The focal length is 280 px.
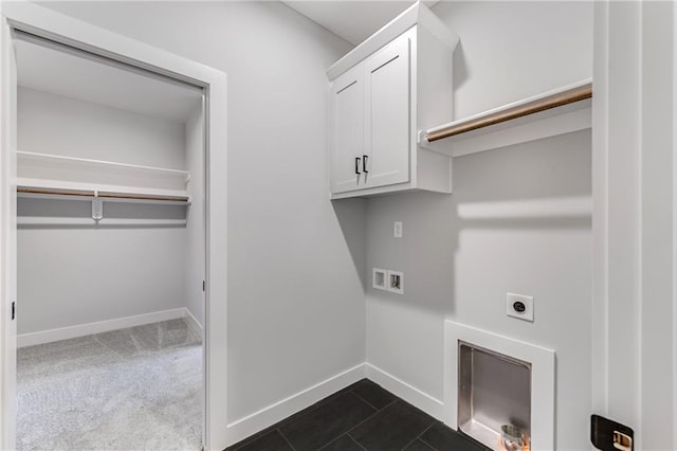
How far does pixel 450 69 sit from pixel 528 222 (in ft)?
3.31

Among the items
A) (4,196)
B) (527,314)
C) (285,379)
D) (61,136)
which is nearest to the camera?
(4,196)

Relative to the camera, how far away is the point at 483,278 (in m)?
1.61

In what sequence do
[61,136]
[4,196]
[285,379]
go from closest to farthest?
1. [4,196]
2. [285,379]
3. [61,136]

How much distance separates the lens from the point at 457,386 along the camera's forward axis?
1705mm

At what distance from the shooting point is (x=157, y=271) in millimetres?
3611

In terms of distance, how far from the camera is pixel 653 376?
47 cm

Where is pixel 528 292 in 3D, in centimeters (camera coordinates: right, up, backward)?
(97, -34, -144)

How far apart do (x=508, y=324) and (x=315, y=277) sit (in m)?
1.19

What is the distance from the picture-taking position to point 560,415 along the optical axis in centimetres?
135

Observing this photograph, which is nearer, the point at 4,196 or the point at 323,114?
the point at 4,196

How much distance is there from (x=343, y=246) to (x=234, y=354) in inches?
39.9

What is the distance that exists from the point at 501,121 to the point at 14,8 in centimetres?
200

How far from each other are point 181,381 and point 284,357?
42.3 inches

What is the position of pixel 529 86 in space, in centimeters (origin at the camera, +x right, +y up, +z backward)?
(97, 71, -145)

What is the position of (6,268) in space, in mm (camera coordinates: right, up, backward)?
(-1288, -166, -1100)

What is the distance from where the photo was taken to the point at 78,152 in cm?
310

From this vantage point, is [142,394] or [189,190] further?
[189,190]

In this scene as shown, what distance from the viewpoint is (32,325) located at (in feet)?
9.37

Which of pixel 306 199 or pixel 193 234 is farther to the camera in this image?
pixel 193 234

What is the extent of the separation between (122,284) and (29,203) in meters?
1.19

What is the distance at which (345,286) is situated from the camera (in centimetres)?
218

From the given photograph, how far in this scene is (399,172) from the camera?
1575mm
